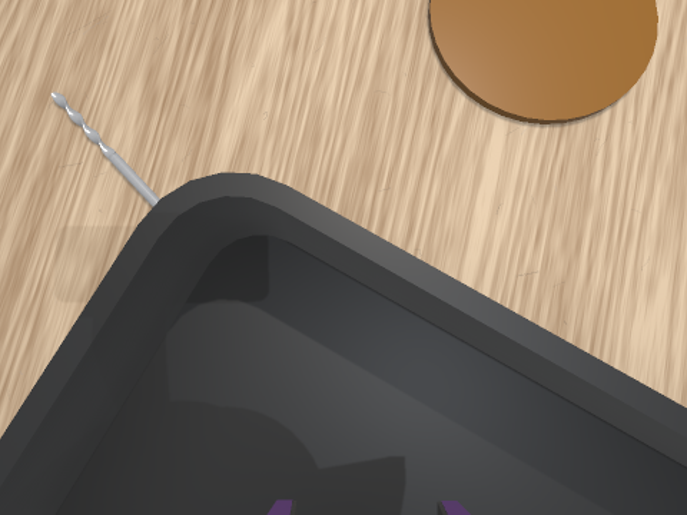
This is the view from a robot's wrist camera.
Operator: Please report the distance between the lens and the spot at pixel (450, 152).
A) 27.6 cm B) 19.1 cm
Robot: B
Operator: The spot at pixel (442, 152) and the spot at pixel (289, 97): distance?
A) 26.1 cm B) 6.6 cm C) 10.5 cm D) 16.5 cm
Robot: B
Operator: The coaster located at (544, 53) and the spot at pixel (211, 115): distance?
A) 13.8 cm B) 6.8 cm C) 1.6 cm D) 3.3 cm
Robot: A
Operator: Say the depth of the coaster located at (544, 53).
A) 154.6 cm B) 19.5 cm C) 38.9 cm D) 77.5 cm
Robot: B
